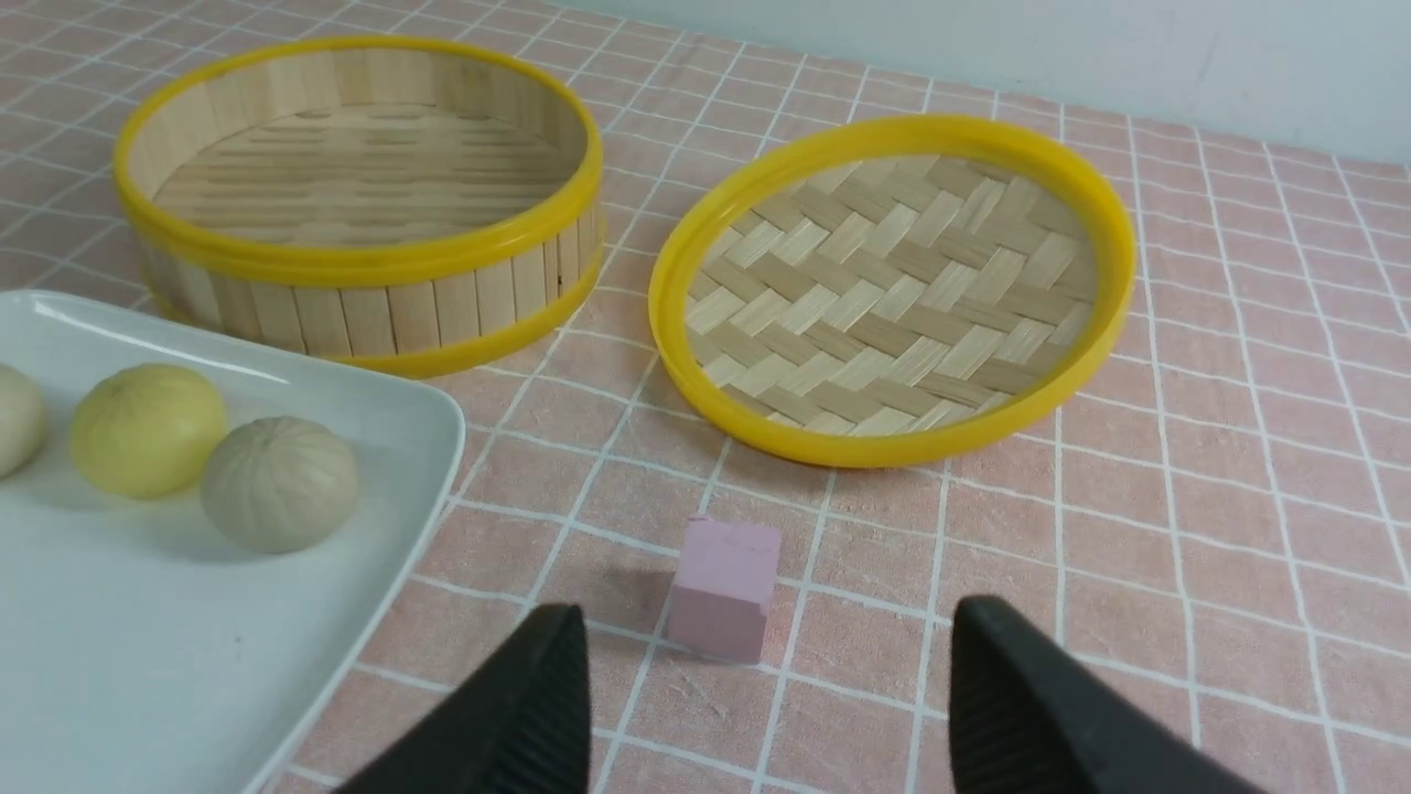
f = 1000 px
[INFO] the pink cube grip opening: 3.4 centimetres
[INFO] length estimate for the pink cube: 4.7 centimetres
[INFO] the shallow woven lid at (894, 288) physical width: 19.1 centimetres
[INFO] the basket at (359, 174) depth estimate: 53.0 centimetres
